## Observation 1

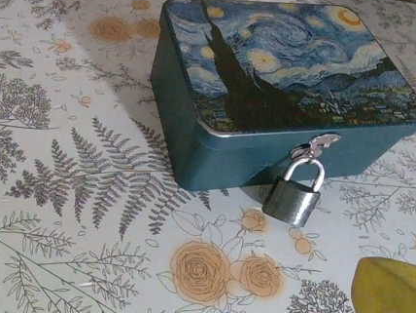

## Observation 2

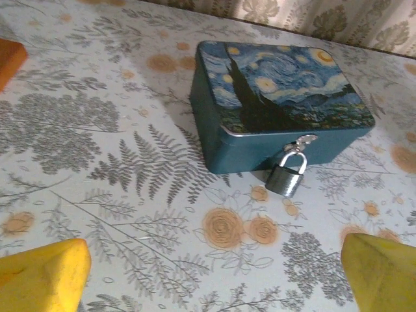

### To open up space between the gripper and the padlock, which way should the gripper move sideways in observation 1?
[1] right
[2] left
2

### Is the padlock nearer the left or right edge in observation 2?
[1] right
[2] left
1

